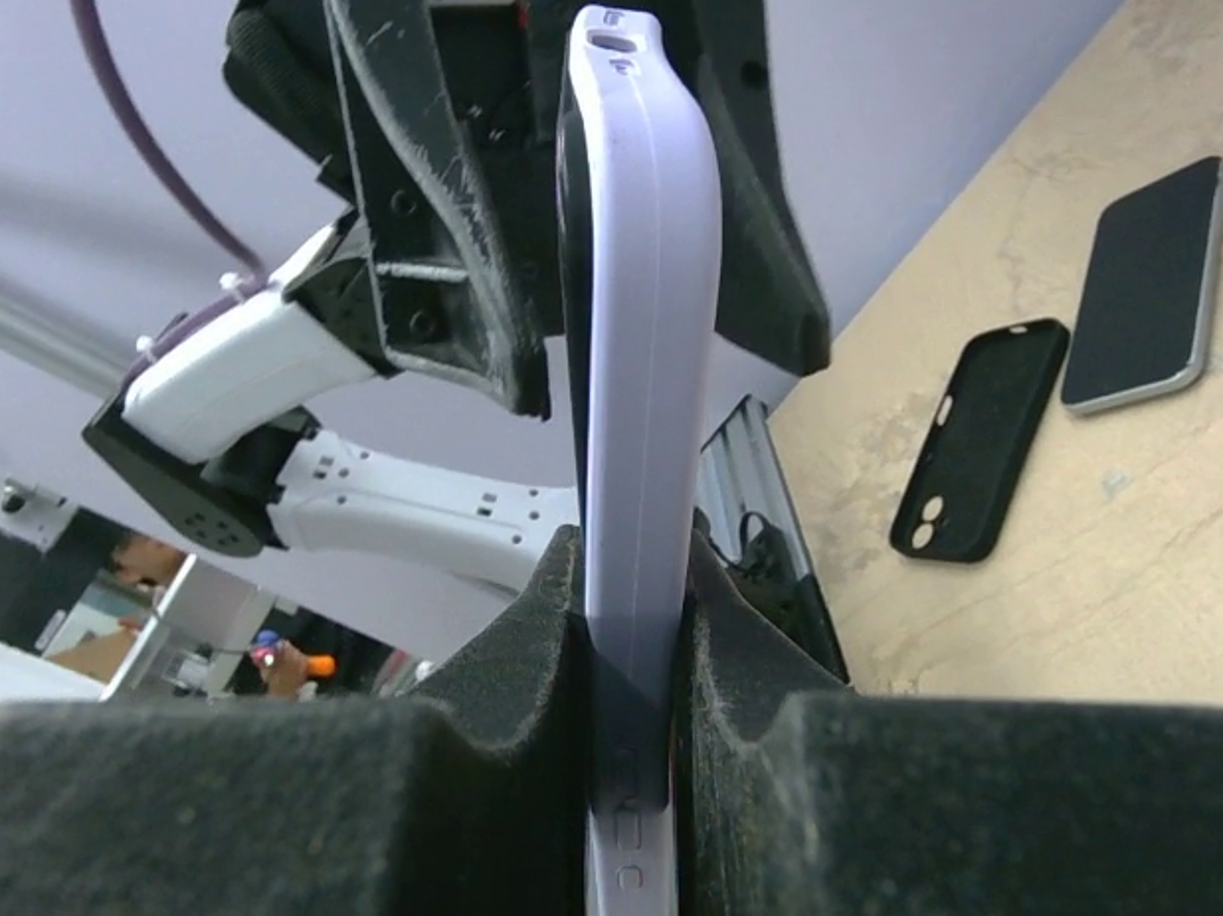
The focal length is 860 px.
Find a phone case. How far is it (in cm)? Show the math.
Position in the image: (956, 499)
Endpoints: (934, 558), (1025, 324)
Apparent span = √((1025 - 934)² + (558 - 324)²) = 251 px
True span ≈ 15.1 cm
Distance from the camera = focal length · true span / apparent span = 860 · 15.1 / 251 = 51.7 cm
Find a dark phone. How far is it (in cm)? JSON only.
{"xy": [1142, 317], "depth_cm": 42.6}
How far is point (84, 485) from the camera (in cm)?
102.1
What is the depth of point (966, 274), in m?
0.602
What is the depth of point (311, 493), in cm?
50.5
